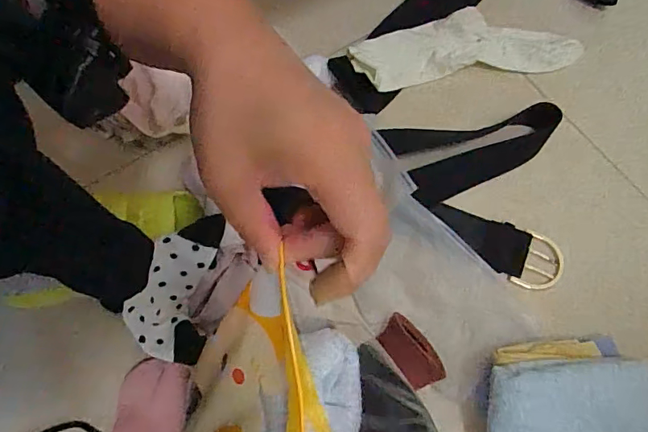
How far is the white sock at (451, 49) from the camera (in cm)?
57.1
